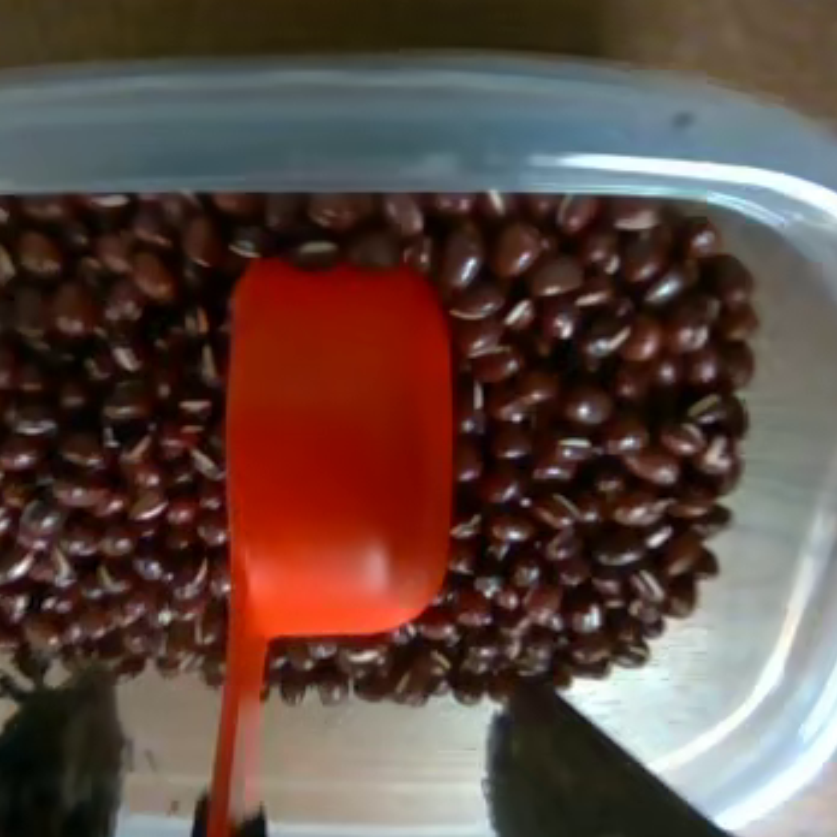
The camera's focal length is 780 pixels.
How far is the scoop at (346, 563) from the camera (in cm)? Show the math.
True size ~ 3.0 cm
Edge pixels: (231, 558), (443, 568)
Size in pixels = sqrt((443 - 231)**2 + (568 - 558)**2) = 212 px
Distance from the camera = focal length * true size / size in pixels = 780 * 3.0 / 212 = 11.0 cm
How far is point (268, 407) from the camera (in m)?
0.101
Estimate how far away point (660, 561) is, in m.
0.127
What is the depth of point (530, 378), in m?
0.113
